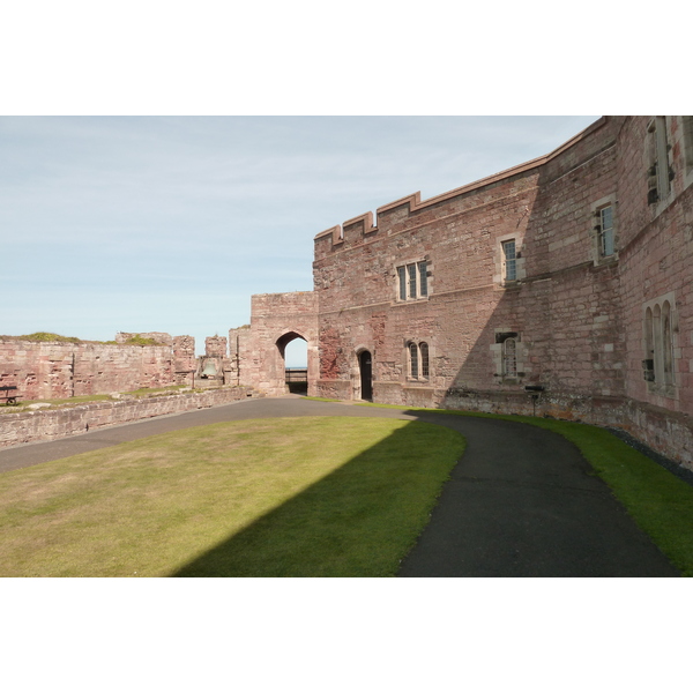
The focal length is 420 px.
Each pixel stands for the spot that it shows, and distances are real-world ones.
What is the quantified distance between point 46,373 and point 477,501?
20836 mm

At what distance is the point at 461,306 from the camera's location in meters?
17.2

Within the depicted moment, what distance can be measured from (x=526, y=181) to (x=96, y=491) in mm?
15489

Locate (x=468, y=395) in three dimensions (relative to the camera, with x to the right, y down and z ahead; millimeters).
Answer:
(4839, 1949, 16828)

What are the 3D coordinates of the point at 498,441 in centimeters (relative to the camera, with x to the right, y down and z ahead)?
(363, 227, 1012)

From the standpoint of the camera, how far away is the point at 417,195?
1939 cm

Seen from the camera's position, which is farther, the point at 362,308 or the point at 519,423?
the point at 362,308

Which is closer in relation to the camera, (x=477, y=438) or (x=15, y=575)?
(x=15, y=575)

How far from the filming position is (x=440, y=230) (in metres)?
18.1

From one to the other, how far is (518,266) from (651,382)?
22.6ft

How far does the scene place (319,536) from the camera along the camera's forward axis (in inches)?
195

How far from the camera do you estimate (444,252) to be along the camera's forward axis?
58.9ft

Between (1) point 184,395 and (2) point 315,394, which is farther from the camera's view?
(2) point 315,394

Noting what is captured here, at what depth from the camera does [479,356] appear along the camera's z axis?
16.5 meters

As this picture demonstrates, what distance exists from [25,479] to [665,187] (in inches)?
523

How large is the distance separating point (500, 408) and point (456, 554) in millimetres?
12019

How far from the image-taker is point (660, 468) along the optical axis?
752 cm

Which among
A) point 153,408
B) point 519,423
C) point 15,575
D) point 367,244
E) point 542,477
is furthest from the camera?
point 367,244

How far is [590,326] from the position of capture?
1266 centimetres

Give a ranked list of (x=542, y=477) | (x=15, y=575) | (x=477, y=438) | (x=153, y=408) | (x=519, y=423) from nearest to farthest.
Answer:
1. (x=15, y=575)
2. (x=542, y=477)
3. (x=477, y=438)
4. (x=519, y=423)
5. (x=153, y=408)

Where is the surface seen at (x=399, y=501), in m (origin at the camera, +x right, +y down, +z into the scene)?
(0.75, 2.21, 6.04)

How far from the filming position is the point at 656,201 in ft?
29.0

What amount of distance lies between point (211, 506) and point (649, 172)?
10.7m
